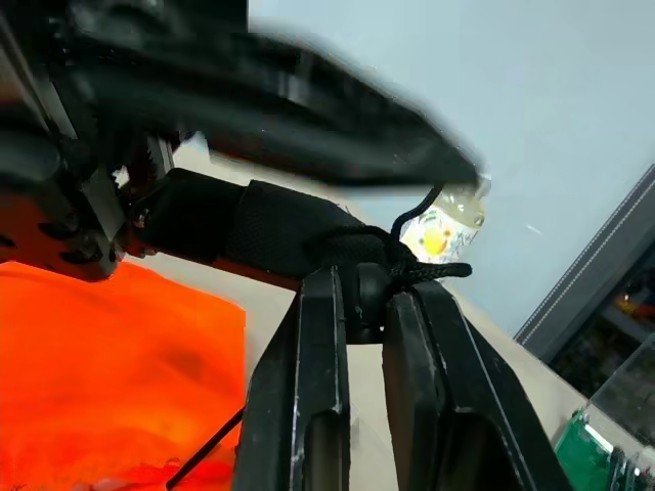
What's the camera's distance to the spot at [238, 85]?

About 67 millimeters from the camera.

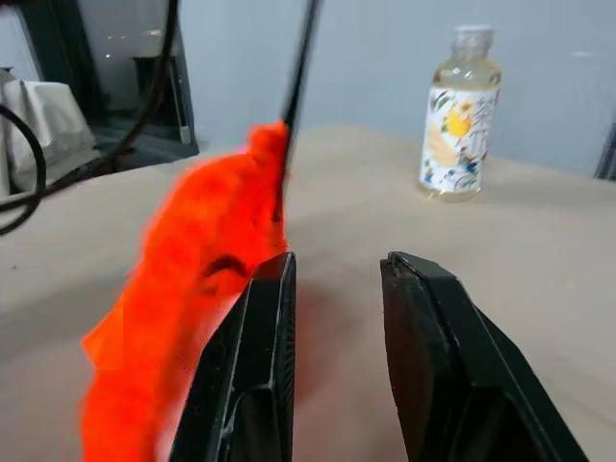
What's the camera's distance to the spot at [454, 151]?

About 387 millimeters from the camera.

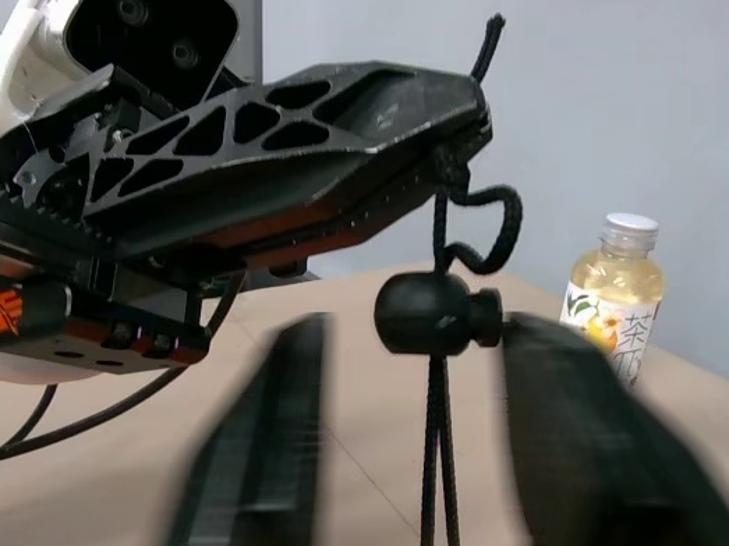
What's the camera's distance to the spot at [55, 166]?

About 119 millimeters from the camera.

